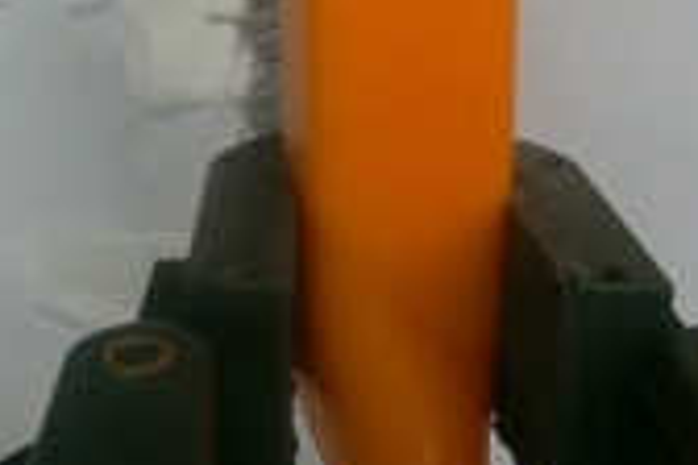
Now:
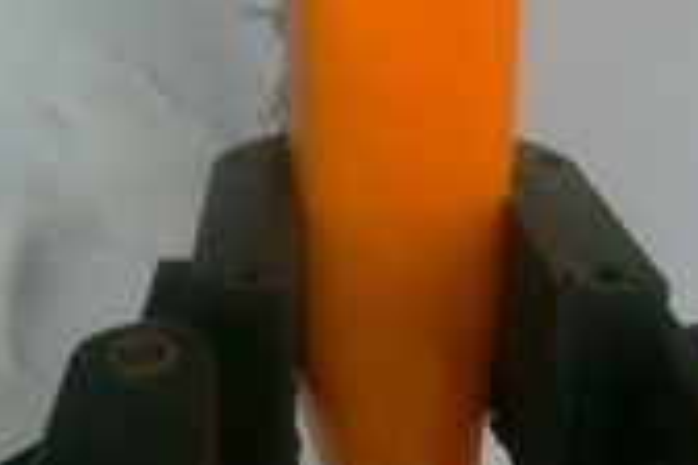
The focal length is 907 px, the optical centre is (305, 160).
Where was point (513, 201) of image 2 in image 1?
on the gripper
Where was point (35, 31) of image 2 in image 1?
out of view
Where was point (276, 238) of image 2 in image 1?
on the gripper
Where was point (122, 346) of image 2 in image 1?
on the gripper
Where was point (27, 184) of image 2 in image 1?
out of view
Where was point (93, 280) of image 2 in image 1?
out of view
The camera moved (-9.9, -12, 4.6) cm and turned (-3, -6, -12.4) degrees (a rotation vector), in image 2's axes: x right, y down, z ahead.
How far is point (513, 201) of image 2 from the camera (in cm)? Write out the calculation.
Same point in image 1: it moves with the camera, so can't triangulate
Depth ~ 9.1 cm
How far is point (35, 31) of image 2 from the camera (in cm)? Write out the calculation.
Same point in image 1: out of view, so can't triangulate
Depth ~ 20.9 cm
